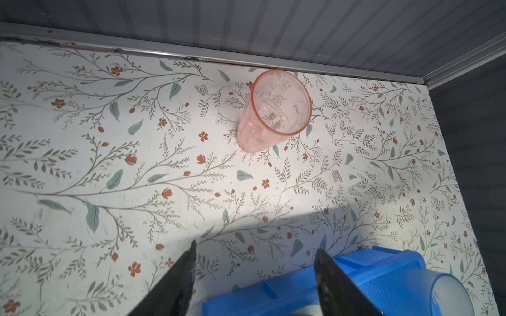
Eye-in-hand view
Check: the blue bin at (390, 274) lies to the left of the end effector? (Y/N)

N

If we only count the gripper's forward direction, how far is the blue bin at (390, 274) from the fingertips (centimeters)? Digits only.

10.6

